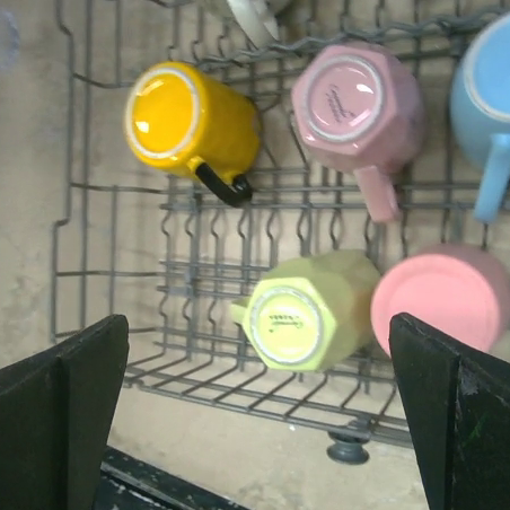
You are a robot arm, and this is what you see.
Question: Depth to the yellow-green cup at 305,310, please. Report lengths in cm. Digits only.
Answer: 26.6

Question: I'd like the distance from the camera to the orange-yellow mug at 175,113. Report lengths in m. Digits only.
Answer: 0.336

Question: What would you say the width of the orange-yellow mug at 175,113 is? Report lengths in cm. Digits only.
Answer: 7.9

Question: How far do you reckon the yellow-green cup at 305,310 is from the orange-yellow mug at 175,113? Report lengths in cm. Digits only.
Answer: 18.5

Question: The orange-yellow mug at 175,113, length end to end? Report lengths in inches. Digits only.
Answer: 4.6

